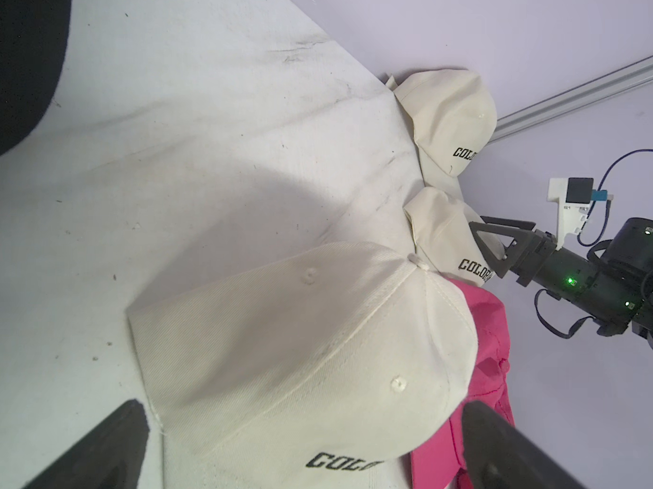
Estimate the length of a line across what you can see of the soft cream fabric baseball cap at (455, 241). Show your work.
Real span ≈ 15.1 cm
Edge pixels: (412, 198), (491, 277)
Apparent span = √((491 − 412)² + (277 − 198)²) = 112 px
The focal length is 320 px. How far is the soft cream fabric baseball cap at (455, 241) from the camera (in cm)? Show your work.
Depth = focal length × real span / apparent span = 320 × 15.1 / 112 = 43.1 cm
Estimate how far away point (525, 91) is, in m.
0.573
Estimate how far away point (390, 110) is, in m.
0.459
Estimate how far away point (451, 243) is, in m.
0.442
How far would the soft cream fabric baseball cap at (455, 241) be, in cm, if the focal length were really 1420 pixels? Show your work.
Depth = focal length × real span / apparent span = 1420 × 15.1 / 112 = 191.4 cm
